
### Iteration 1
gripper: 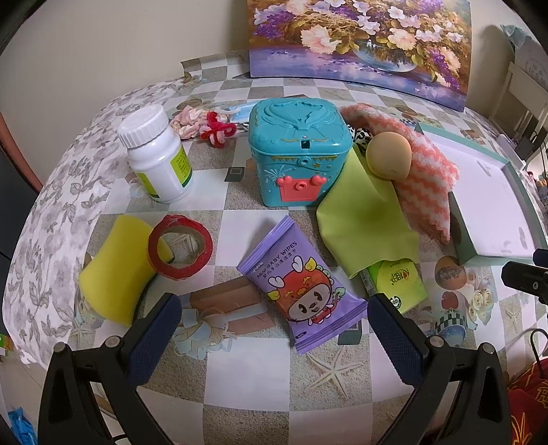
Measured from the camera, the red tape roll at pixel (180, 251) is 0.198 m away.
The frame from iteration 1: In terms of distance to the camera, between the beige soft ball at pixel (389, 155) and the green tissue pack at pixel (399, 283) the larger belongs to the beige soft ball.
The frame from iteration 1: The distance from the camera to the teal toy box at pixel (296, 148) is 0.149 m.

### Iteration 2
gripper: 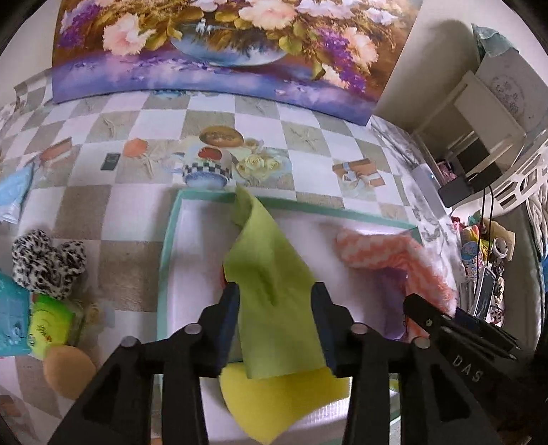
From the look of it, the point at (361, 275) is 0.222 m from the camera.

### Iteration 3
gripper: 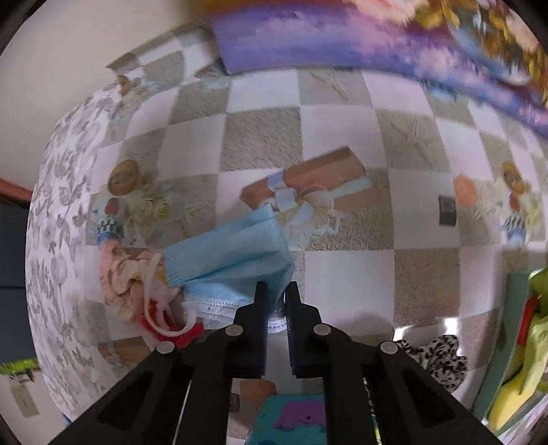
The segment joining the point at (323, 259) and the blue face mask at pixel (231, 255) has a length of 0.063 m.
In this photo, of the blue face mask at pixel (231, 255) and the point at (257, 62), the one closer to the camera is the blue face mask at pixel (231, 255).
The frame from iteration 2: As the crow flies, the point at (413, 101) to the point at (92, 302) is 0.709 m.
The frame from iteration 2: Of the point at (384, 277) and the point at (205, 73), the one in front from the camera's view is the point at (384, 277).
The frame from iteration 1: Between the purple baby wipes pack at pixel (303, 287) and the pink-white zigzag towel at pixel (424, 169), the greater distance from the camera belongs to the pink-white zigzag towel.
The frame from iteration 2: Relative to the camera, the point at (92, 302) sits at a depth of 0.129 m.
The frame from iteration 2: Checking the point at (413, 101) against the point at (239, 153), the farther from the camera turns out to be the point at (413, 101).
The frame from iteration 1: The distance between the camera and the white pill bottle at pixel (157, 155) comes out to 0.176 m.
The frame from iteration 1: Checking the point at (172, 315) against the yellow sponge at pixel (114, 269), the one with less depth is the point at (172, 315).
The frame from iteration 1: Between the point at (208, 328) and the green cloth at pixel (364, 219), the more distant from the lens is the green cloth at pixel (364, 219).
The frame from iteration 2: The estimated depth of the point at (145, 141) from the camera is 0.210 m.
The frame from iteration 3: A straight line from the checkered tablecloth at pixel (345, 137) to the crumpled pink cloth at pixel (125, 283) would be 0.210 m long.
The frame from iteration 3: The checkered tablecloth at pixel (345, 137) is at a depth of 0.160 m.
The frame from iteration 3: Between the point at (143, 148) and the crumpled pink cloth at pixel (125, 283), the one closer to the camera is the crumpled pink cloth at pixel (125, 283).
